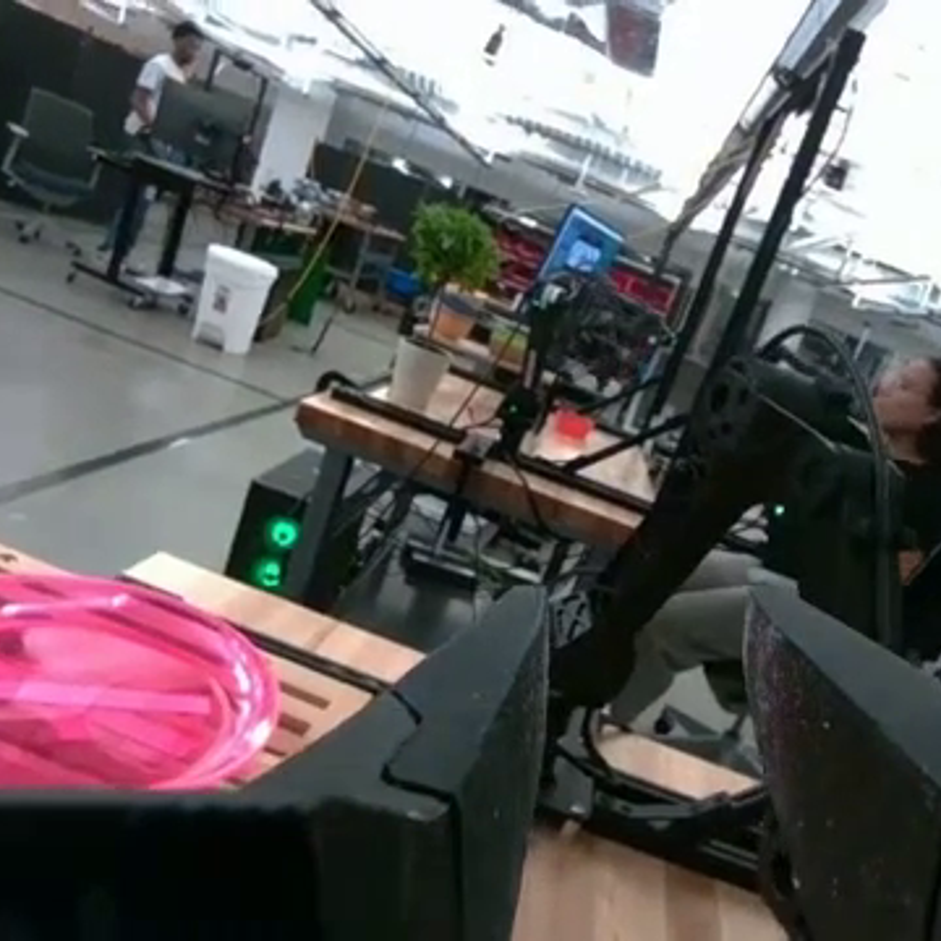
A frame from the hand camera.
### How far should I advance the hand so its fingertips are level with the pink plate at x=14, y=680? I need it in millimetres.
Approximately 188 millimetres.

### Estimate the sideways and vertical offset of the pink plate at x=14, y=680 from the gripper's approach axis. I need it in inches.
9.3 inches left, 5.3 inches down.

